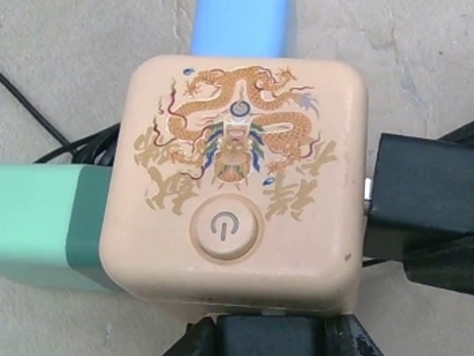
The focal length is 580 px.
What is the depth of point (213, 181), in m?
0.125
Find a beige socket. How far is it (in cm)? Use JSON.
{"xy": [232, 236], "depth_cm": 12.0}
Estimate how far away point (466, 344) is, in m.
0.221
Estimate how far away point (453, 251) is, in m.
0.142
